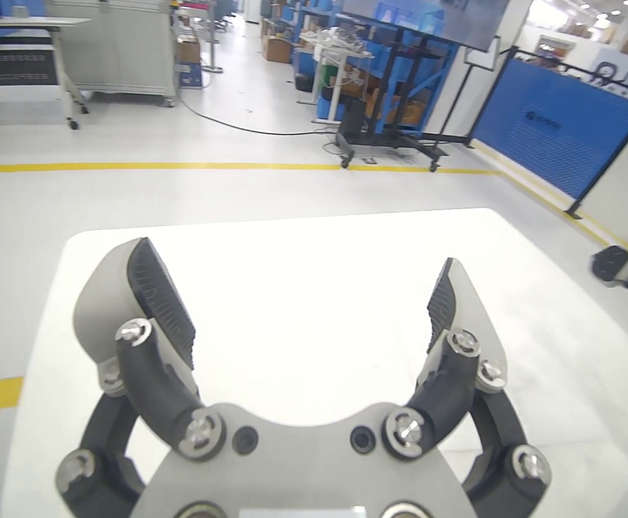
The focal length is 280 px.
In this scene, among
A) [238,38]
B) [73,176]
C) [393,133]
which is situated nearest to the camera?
[73,176]

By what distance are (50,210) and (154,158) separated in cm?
74.3

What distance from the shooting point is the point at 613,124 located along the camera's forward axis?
2029 mm

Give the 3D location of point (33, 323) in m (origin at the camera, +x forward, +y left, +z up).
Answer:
(0.999, 1.068, -0.247)

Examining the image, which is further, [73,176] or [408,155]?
[408,155]

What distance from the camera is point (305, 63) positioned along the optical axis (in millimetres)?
4136

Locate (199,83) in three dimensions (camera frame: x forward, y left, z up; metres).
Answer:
(3.110, 1.351, 2.065)

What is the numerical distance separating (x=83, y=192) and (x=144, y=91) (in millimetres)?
1511

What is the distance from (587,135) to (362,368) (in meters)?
3.176

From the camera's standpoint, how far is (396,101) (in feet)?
8.962

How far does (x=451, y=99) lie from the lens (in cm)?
277.8

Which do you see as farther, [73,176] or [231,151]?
[231,151]

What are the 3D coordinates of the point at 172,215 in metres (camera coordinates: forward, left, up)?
(1.538, 0.794, 0.242)

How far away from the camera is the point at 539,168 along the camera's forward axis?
2.617 m

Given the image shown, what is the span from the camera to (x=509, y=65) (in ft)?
8.672

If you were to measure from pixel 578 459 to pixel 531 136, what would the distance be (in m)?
3.261

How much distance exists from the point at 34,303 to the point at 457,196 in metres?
2.747

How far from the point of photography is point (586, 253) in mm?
2057

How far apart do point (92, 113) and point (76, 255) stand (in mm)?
2631

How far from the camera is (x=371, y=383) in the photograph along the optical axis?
37.0cm

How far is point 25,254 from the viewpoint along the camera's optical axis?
1.186 meters

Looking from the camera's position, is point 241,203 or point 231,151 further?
point 231,151

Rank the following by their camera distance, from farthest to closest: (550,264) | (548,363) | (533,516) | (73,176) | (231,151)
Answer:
(231,151) > (73,176) > (550,264) > (548,363) > (533,516)
